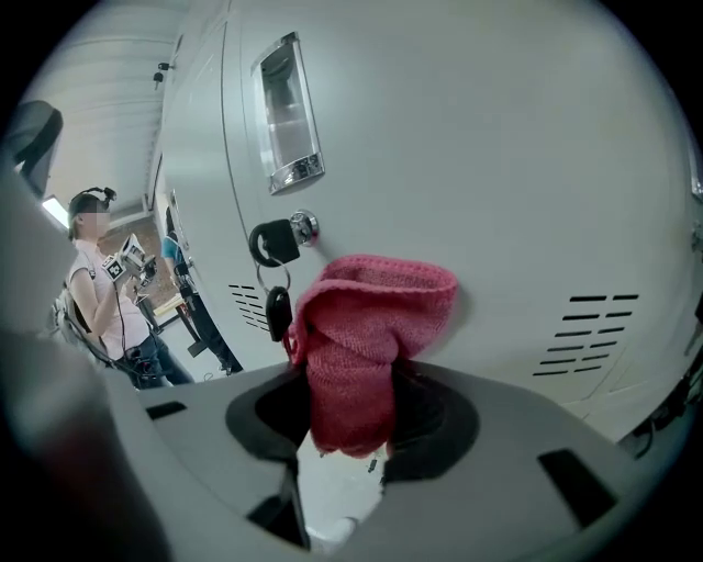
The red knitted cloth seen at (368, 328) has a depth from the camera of 0.083 m.
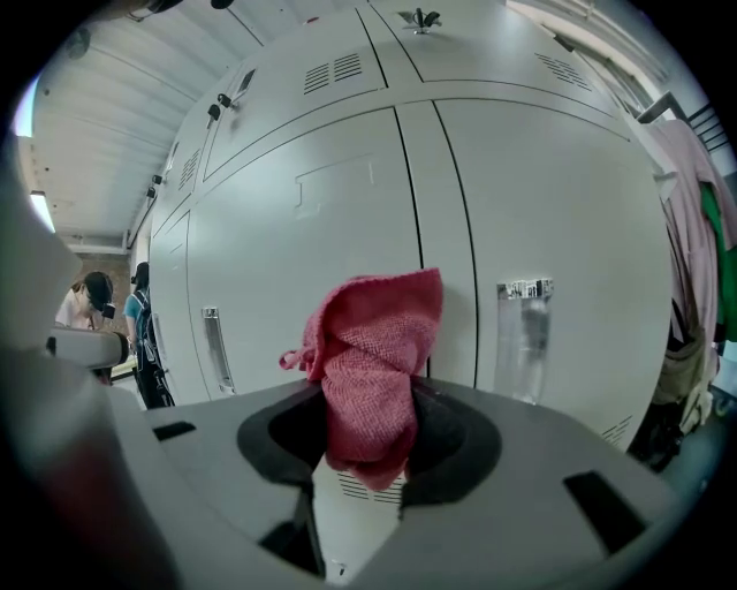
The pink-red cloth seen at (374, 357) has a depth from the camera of 0.081 m.
